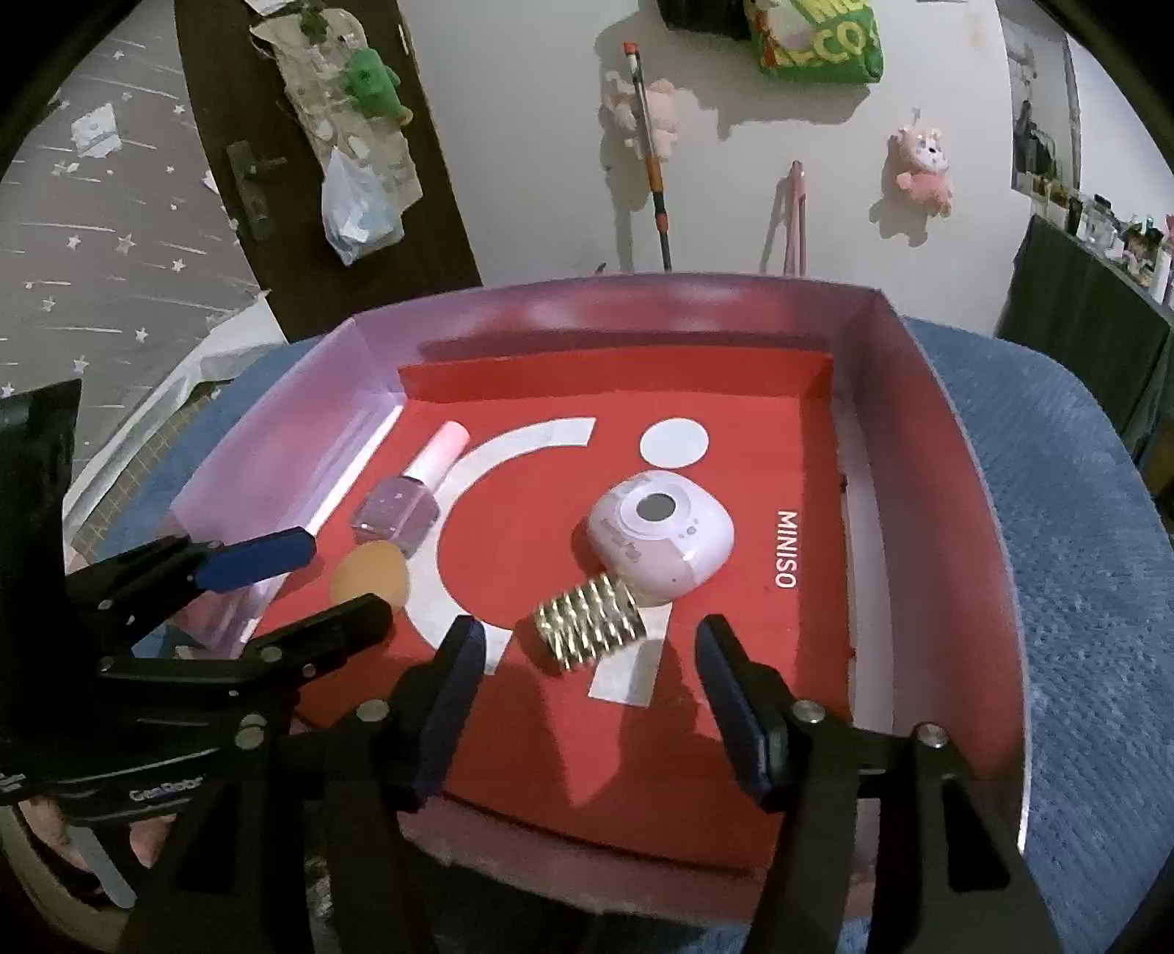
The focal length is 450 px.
(1) Name the smaller of the two real objects: the compact seen at x=660, y=535 or the gold cylinder seen at x=591, y=620.
Solution: The gold cylinder
(2) Could you work out how the gold cylinder seen at x=591, y=620 must move to reach the sponge seen at x=370, y=577, in terms of the camera's left/right, up/down and forward/back?
Solution: Left 91 mm / up 7 mm / forward 30 mm
(3) How far should the gold cylinder seen at x=591, y=620 move left/right, up/down and forward/back, in the camera's frame, to reach where the bottle seen at x=404, y=498 is?
Solution: Left 85 mm / up 40 mm / forward 55 mm
(4) one word, left or right: which side of the sponge seen at x=370, y=577 is the box seen at x=946, y=456 on in the picture?
Solution: Right
(5) which direction does the sponge seen at x=370, y=577 need to be dragged to reach the compact seen at x=660, y=535, right or left?
Solution: Right
(6) Please state whether the box seen at x=946, y=456 is down or up from the gold cylinder seen at x=591, y=620 in the image frame.
Solution: Up
(7) Measured from the camera, is the box seen at x=946, y=456 closer or farther than the bottle seen at x=404, y=498?
Solution: Closer
